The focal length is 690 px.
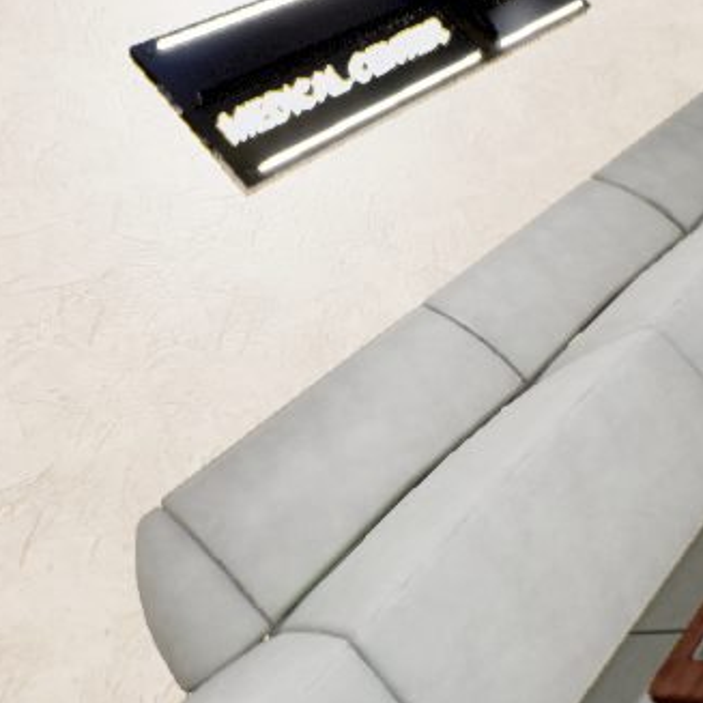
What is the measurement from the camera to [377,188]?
295 centimetres

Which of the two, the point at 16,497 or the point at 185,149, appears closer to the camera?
the point at 16,497

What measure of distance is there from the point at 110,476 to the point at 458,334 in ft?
4.19

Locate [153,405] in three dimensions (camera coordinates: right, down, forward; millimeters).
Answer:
(-655, 181, 2294)

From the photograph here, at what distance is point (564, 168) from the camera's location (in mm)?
3376

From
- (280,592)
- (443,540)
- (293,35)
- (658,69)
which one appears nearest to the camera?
(443,540)

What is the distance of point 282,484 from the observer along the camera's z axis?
2067 millimetres

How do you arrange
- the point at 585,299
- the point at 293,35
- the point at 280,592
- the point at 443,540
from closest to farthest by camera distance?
the point at 443,540 < the point at 280,592 < the point at 585,299 < the point at 293,35

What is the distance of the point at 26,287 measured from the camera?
7.57ft

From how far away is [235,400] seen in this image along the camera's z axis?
2.39 meters

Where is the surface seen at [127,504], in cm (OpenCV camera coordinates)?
(-70, 48, 215)

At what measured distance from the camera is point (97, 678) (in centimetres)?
195

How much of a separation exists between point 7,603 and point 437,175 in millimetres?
2323

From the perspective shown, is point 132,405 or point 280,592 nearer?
point 280,592

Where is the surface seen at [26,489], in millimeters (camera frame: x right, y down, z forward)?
(-974, 416, 2077)

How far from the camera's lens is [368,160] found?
2993 millimetres

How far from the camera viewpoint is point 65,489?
6.92 ft

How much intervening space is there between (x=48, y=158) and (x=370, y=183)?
1.25m

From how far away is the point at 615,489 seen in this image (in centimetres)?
164

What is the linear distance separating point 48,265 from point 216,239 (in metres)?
0.59

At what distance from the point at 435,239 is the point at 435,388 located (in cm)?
86

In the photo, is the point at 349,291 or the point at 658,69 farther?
the point at 658,69

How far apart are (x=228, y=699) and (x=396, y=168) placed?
2.27 m
